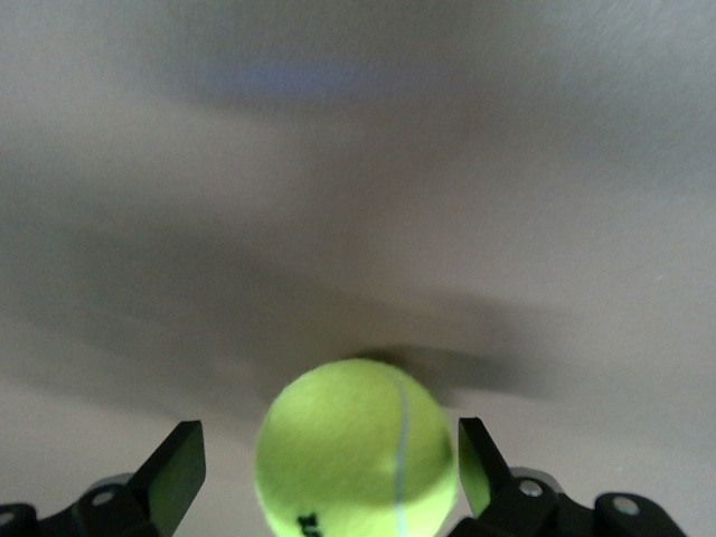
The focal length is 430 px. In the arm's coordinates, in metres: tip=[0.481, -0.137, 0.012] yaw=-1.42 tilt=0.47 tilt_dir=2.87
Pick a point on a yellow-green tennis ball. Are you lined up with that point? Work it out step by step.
Yellow-green tennis ball: pixel (354, 461)
Spot straight below the gripper: (341, 398)
Error right in the picture ≈ 0.015 m
Error up in the picture ≈ 0.027 m, after correcting for the viewing angle (in raw pixels, the point is below the landing spot)
Picture right, in the arm's axes = (cos(yaw), sin(yaw)) = (cos(-1.42), sin(-1.42)) = (0.150, -0.989)
Picture up, in the arm's axes = (-sin(yaw), cos(yaw)) = (0.989, 0.150)
Move = error right × picture right + error up × picture up = 0.015 × (0.150, -0.989) + 0.027 × (0.989, 0.150) = (0.029, -0.011) m
Goal = tip + move = (0.481, -0.137) + (0.029, -0.011) = (0.510, -0.148) m
Distance to move = √(0.029² + (-0.011)²) = 0.031 m
Lined up (within 0.02 m)? 0.031 ≥ 0.02, so no
